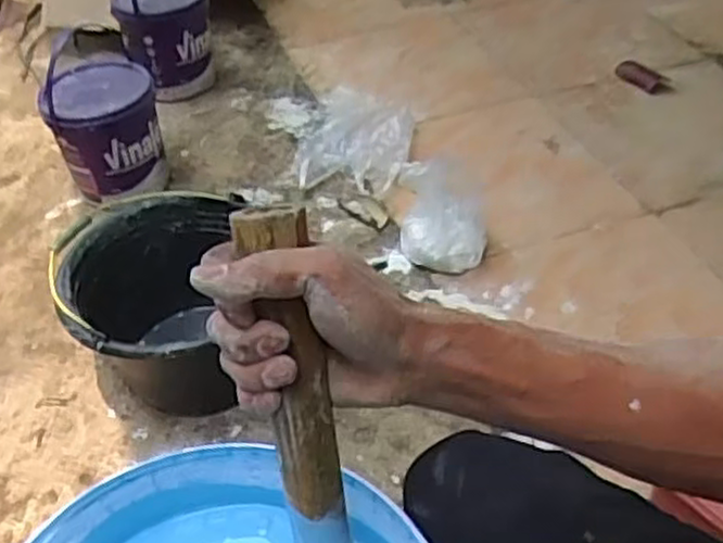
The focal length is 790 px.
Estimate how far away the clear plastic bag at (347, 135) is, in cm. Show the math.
Opposite edges: (297, 144), (412, 144)
Actual size: about 21.5 cm
Size in pixels = 412 - 297 = 115 px
Distance = focal length * actual size / size in pixels = 790 * 21.5 / 115 = 147.7 cm
